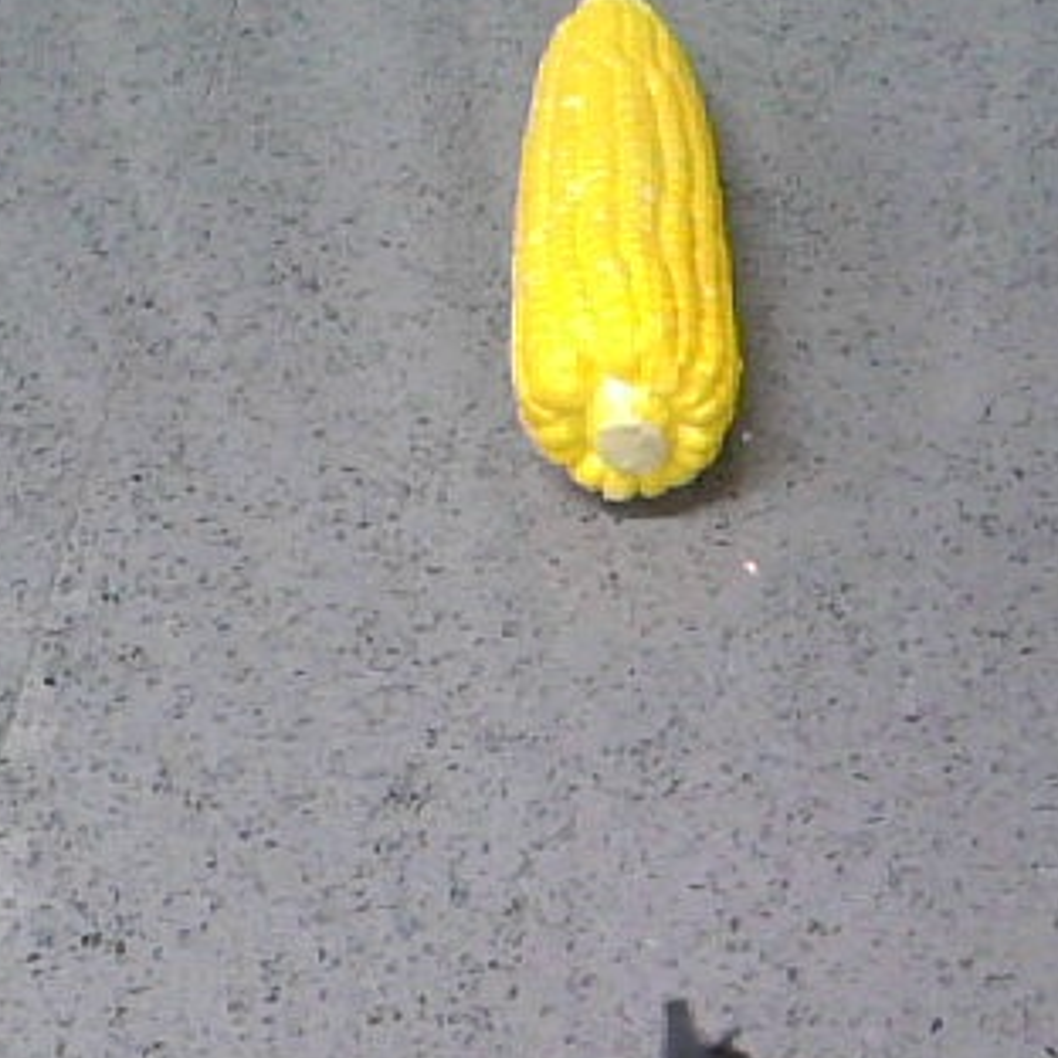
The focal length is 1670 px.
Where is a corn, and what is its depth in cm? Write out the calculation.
Pixel: (625, 272)
Edges: (517, 240), (727, 240)
Size in the image = 727 − 517 = 210 px
Physical size ≈ 4.7 cm
Distance = focal length × physical size ÷ size in the image = 1670 × 4.7 ÷ 210 = 37.4 cm
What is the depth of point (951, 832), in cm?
32.3
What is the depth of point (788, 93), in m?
0.472
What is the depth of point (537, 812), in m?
0.330
